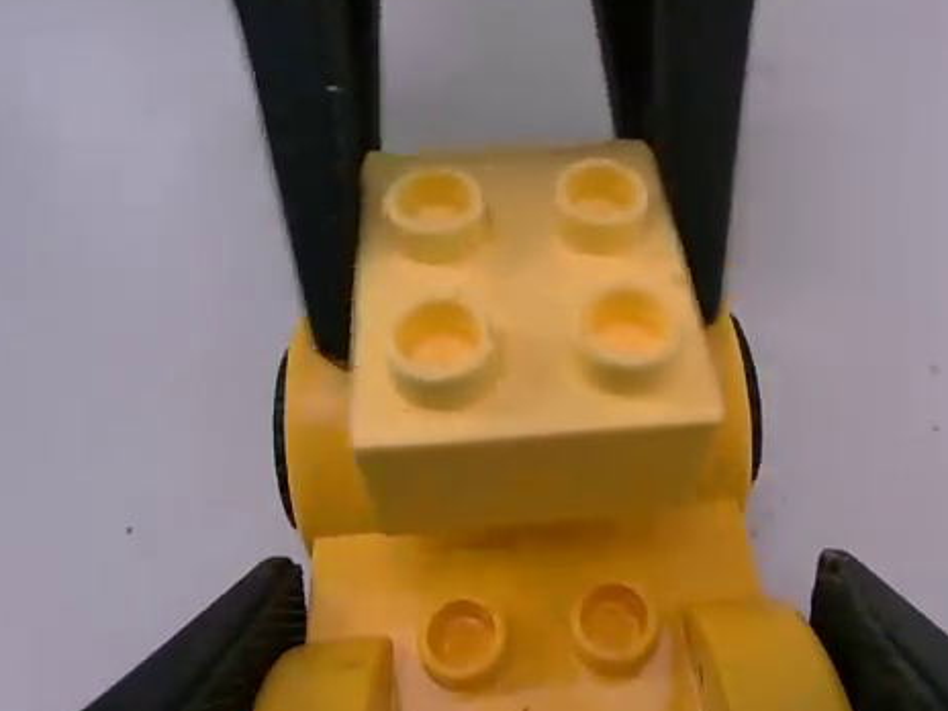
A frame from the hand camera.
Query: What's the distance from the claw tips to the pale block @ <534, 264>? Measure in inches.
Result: 1.6in
